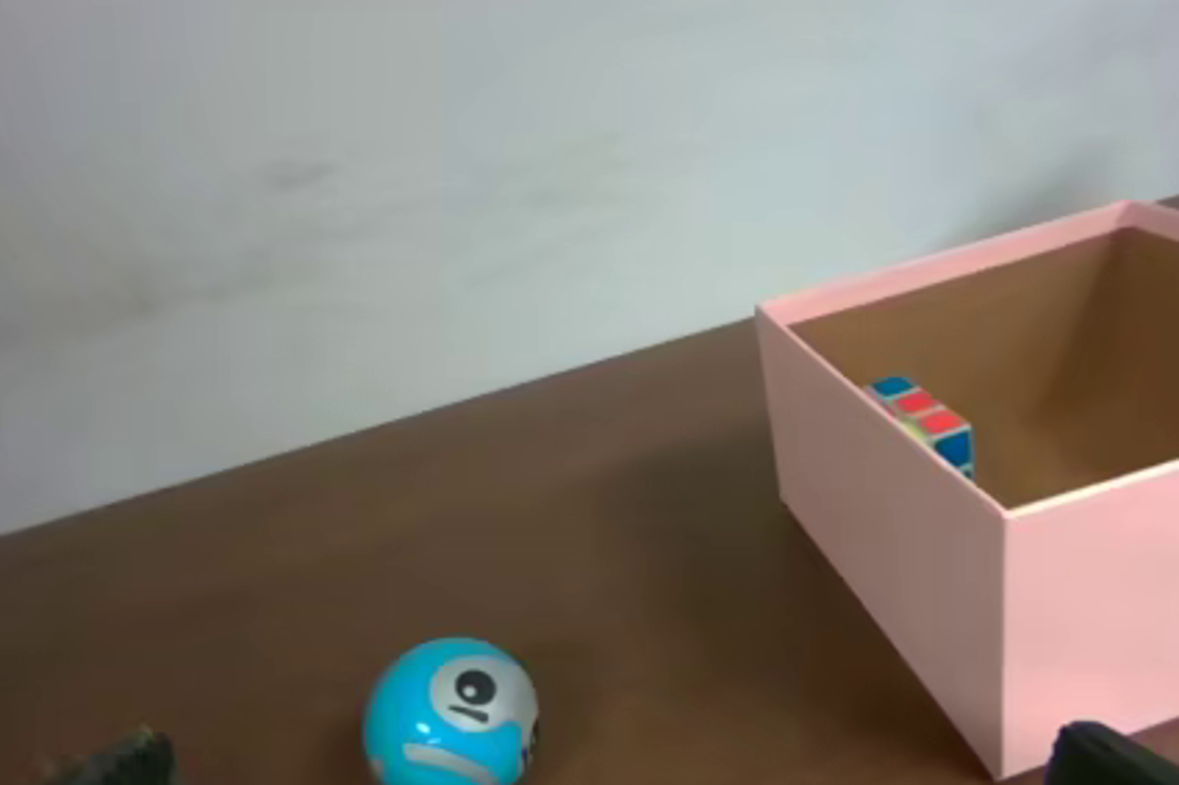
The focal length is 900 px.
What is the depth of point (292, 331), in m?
0.577
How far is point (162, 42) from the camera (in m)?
0.491
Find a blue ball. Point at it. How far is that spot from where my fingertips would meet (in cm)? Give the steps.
Where the fingertips would meet: pixel (615, 776), depth ≈ 9.5 cm
Blue ball: pixel (450, 703), depth ≈ 28.8 cm
Forward = object depth - fingertip depth = 28.8 - 9.5 = 19.3 cm
Right of the fingertips ≈ -5.5 cm
Down from the fingertips ≈ 4.5 cm
Straight-line distance = √(forward² + right² + down²) = √(19.3² + (-5.5)² + 4.5²) = 20.6 cm
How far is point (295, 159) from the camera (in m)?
0.533
